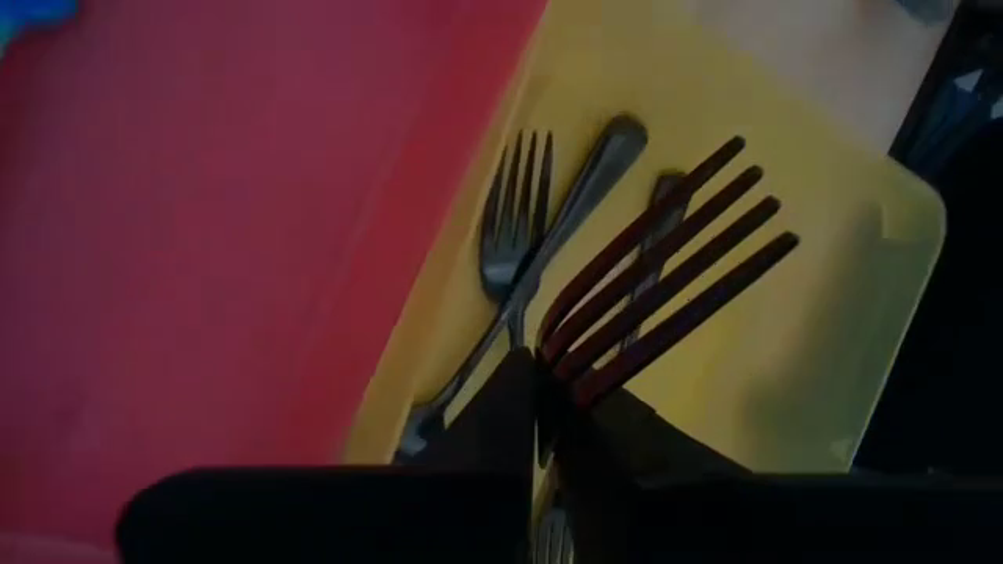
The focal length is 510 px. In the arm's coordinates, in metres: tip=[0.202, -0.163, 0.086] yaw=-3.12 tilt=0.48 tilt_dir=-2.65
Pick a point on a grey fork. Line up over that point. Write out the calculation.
Grey fork: at (513, 234)
Spot straight below the gripper: (423, 304)
Offset right in the picture ≈ 0.036 m
Offset up in the picture ≈ 0.026 m
Picture right, in the arm's axes = (cos(yaw), sin(yaw)) = (cos(-3.12), sin(-3.12)) = (-1.000, -0.022)
Picture up, in the arm's axes = (-sin(yaw), cos(yaw)) = (0.022, -1.000)
Move = offset right × picture right + offset up × picture up = 0.036 × (-1.000, -0.022) + 0.026 × (0.022, -1.000) = (-0.035, -0.027) m
New position = tip + move = (0.202, -0.163) + (-0.035, -0.027) = (0.167, -0.190) m
Distance to move = √((-0.035)² + (-0.027)²) = 0.044 m
Lined up to begin with (within 0.02 m)? 0.044 ≥ 0.02, so no
